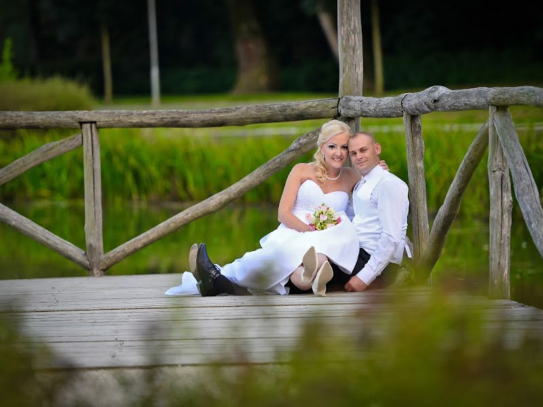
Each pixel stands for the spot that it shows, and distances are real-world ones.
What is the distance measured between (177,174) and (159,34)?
4874 cm

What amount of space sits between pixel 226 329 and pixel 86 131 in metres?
4.45

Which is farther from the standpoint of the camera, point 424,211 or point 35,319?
point 424,211

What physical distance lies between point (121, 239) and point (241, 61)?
42.3 m

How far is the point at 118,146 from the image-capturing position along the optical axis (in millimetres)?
22736

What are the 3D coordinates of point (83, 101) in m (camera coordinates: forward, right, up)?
(29.19, -2.98, 1.62)

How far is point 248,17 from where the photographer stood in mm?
57501

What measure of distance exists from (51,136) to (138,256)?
8.64 metres

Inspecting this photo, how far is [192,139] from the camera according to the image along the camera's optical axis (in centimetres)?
2320

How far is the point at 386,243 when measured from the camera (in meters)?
8.46

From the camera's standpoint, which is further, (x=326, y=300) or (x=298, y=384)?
(x=326, y=300)

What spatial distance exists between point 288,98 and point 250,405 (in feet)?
151

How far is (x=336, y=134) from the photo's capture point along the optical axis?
29.8ft

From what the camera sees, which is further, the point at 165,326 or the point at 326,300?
the point at 326,300

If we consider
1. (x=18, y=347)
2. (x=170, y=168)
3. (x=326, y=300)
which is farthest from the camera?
(x=170, y=168)

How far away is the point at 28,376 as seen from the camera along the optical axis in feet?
11.4

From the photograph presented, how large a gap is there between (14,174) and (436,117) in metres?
24.6

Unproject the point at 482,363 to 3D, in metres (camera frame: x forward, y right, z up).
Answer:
(3.26, 0.37, -0.28)

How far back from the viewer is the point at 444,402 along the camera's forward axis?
3125mm

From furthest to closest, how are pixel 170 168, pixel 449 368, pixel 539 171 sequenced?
pixel 170 168 → pixel 539 171 → pixel 449 368

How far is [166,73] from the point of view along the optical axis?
68315mm

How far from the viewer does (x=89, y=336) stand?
21.6ft

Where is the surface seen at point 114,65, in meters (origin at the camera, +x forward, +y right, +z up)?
(68.00, -5.80, 5.10)
